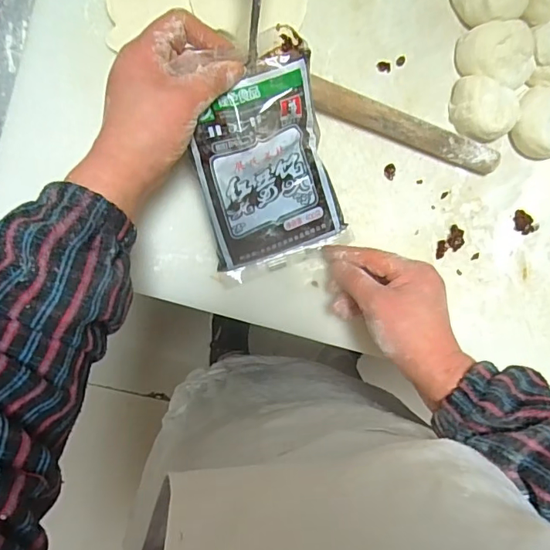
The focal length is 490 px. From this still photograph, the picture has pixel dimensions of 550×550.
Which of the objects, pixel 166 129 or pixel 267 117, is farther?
pixel 267 117

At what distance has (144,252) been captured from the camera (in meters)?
0.415

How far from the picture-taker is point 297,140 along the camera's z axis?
382 millimetres

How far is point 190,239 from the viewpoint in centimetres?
41.9

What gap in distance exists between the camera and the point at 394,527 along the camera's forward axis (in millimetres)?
178

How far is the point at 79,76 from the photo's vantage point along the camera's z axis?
39.3 centimetres

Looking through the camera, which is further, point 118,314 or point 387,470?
point 118,314

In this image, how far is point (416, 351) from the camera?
1.138 ft

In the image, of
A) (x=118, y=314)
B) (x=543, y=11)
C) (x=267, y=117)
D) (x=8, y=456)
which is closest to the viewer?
(x=8, y=456)

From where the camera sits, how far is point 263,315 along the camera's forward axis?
1.412 ft

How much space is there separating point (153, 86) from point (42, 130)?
144 mm

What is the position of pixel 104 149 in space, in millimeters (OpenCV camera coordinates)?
(-105, -78, 306)

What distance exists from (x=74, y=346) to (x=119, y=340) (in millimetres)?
936

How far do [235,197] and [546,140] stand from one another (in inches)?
10.56

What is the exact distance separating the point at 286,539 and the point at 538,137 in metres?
0.387

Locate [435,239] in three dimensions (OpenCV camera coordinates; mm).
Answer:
(143, -31, 442)

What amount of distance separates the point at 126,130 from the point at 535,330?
397 mm

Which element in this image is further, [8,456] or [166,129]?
[166,129]

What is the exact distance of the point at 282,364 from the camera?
0.729 meters

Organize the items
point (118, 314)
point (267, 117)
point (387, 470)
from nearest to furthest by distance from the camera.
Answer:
point (387, 470), point (118, 314), point (267, 117)

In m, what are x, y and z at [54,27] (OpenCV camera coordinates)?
(-0.173, -0.194, 0.388)

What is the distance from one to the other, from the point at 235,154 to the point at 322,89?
0.321 feet

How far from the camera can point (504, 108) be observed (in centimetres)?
41.1
